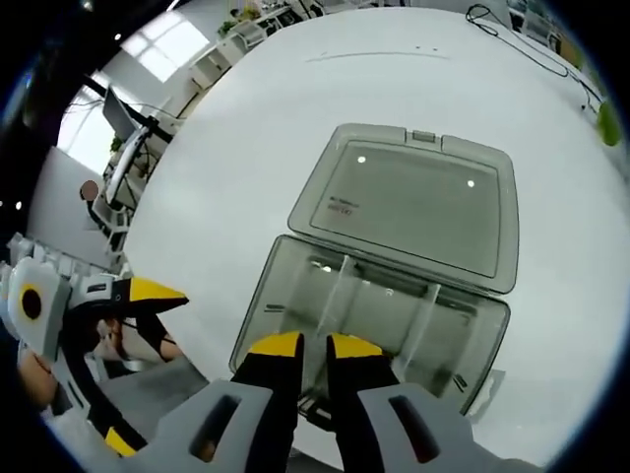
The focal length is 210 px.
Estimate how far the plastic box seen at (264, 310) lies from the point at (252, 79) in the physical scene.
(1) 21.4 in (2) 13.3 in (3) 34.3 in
1
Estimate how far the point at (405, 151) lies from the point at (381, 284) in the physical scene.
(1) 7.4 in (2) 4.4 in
2
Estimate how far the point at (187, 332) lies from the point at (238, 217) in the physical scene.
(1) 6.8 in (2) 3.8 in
1
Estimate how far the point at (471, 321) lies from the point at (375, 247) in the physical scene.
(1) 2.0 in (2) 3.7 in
2
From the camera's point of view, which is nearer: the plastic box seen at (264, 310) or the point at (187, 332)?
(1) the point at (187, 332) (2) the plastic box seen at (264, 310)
2
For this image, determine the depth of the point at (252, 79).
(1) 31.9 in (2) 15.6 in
2
